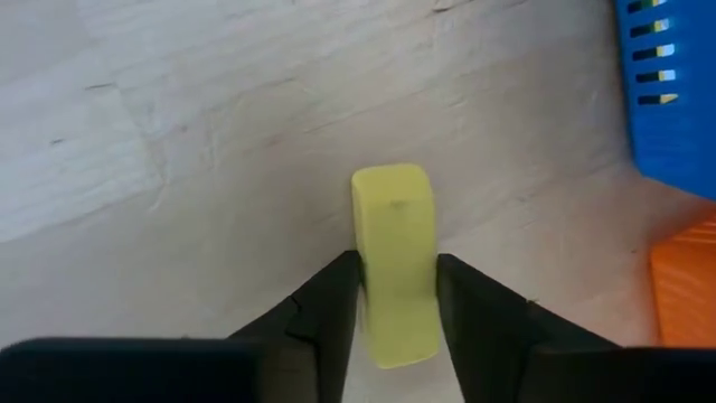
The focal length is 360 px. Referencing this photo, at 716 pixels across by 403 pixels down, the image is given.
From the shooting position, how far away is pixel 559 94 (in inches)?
4.24

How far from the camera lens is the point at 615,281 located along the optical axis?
0.129m

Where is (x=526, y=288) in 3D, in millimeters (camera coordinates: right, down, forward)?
(55, 28, 120)

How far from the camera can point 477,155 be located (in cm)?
10.5

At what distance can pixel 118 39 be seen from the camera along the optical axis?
79mm

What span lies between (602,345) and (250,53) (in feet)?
0.302

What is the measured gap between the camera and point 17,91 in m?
0.077

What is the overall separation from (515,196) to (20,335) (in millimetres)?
137

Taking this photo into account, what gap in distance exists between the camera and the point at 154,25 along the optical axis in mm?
80

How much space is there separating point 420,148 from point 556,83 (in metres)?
0.047

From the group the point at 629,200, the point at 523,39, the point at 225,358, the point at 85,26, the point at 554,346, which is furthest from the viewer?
the point at 629,200

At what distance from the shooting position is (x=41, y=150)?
80 millimetres

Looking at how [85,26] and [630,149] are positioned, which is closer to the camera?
[85,26]

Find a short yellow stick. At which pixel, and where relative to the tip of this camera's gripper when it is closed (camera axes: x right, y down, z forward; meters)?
(393,242), offset (-0.002, -0.009, -0.014)

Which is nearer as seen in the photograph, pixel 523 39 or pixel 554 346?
pixel 554 346

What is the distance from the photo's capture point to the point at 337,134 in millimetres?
95

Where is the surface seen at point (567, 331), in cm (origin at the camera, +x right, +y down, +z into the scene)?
(3.5, 2.2, 6.1)

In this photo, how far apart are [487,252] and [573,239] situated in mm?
32
